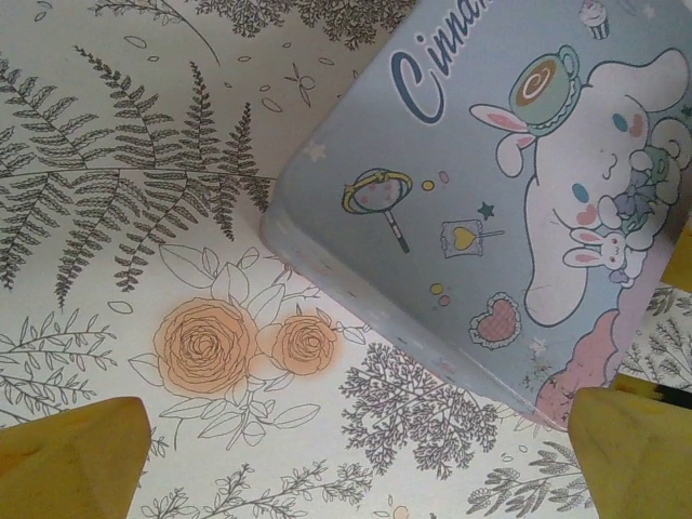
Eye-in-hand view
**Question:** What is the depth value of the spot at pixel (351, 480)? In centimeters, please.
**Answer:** 18.6 centimeters.

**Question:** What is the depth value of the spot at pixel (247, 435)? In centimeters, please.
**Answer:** 17.4 centimeters.

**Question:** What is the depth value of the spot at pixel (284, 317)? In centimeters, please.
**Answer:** 18.3 centimeters.

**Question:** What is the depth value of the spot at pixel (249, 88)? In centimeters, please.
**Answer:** 18.8 centimeters.

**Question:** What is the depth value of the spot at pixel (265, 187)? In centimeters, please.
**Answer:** 18.6 centimeters.

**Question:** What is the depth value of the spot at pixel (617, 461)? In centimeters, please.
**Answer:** 7.8 centimeters.

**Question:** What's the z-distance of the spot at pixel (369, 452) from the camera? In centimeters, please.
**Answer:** 18.9 centimeters.

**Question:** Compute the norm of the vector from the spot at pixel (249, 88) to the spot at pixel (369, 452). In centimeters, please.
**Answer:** 17.2 centimeters.

